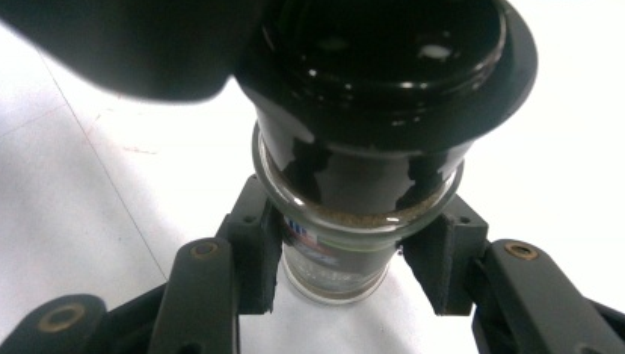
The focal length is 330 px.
i need the depth for the jar at (335,257)
[centimeters]
6.7 centimetres.
Can you tell how far the spot at (264,198) is from the camera, in centimeters?
7.9 centimetres.
depth of the spot at (503,170)
[centimeters]
14.8 centimetres.
The spot at (462,226) — depth, in centimeters?
6.9 centimetres.
I'm trying to figure out if the spot at (308,242) or the spot at (391,291) is closer to the camera. Which?
The spot at (308,242).
camera-to-spot at (234,83) minus camera-to-spot at (15,253), in centimeters?
4.4 centimetres.
